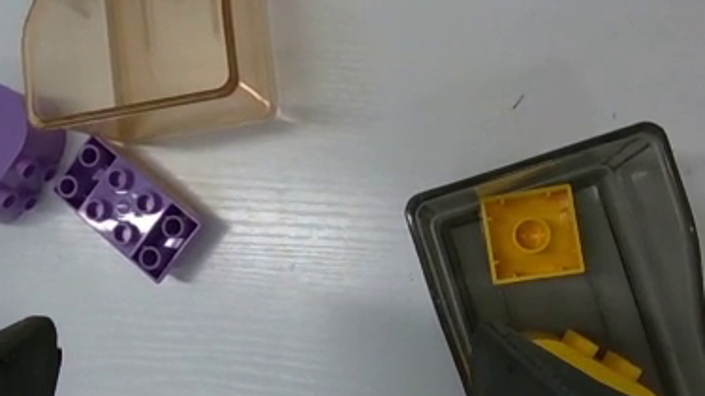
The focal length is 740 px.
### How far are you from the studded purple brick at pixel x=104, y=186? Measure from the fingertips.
roughly 179 millimeters

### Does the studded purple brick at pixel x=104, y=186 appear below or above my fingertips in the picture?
above

